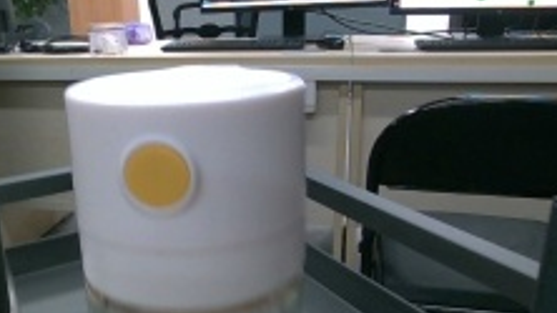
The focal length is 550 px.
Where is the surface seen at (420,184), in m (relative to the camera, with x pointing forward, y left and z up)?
(0.881, -0.218, -0.044)

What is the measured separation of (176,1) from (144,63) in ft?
3.30

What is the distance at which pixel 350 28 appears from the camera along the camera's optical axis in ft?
6.26

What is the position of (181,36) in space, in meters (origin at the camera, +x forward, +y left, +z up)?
(2.439, 0.438, 0.538)

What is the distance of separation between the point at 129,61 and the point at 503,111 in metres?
1.08

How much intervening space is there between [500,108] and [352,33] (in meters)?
1.15

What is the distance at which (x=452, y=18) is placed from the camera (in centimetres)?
174.2

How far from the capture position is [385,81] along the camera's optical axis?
150.4cm

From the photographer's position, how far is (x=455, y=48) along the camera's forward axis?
1.53 m

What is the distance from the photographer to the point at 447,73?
145.3 cm

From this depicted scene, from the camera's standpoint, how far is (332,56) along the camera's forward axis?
4.963 feet

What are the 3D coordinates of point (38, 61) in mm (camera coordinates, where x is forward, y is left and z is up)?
(1535, 698, 278)

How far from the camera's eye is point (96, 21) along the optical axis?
3864mm

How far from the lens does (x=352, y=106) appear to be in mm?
1522

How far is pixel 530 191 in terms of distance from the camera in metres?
0.84

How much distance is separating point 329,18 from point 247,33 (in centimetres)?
40.2
